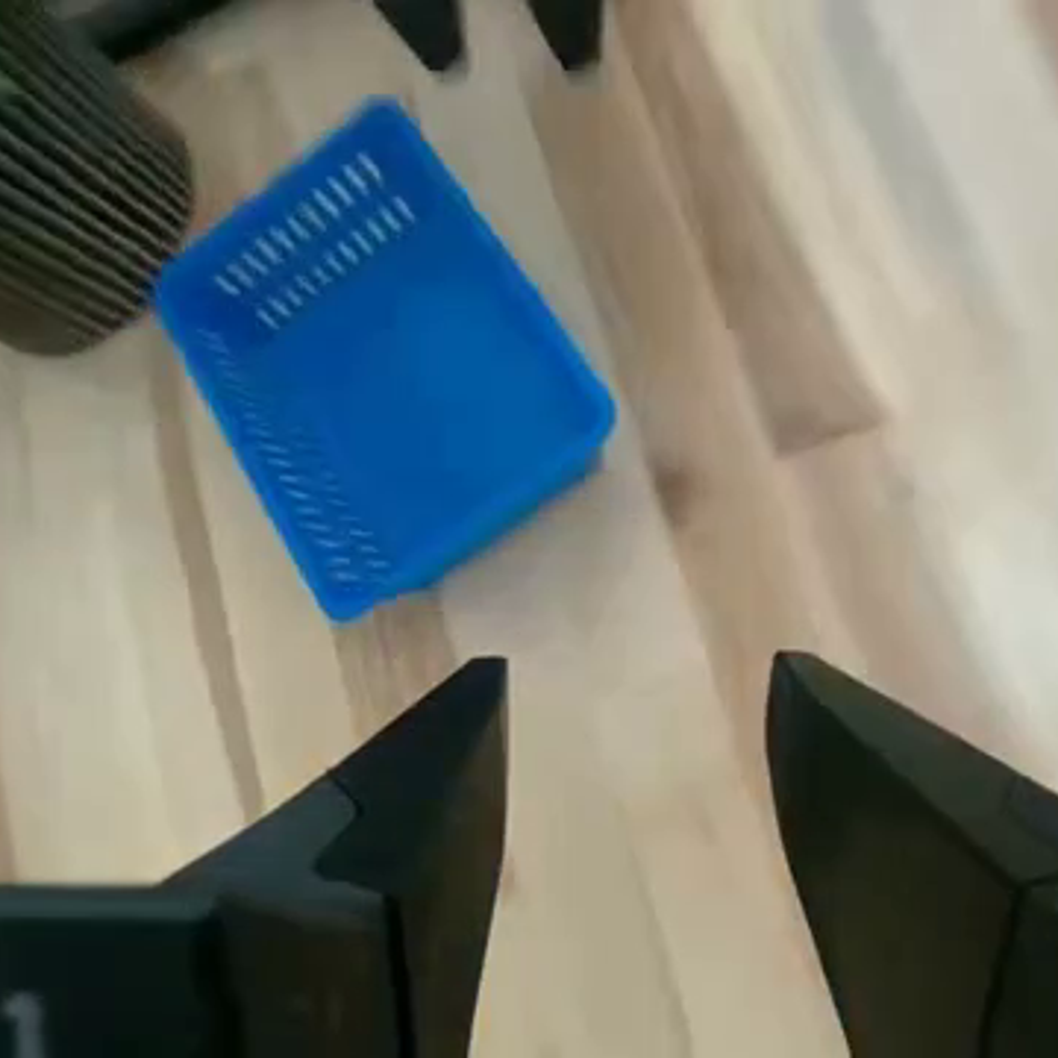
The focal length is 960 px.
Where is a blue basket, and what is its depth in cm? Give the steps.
Pixel: (404, 392)
Edge pixels: (253, 200), (492, 538)
Apparent span = √((492 - 253)² + (538 - 200)²) = 414 px
Physical span ≈ 16.2 cm
Depth = focal length × physical span / apparent span = 960 × 16.2 / 414 = 37.6 cm
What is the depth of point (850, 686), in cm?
9.5
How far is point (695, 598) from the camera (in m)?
0.34
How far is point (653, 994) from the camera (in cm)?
31.7
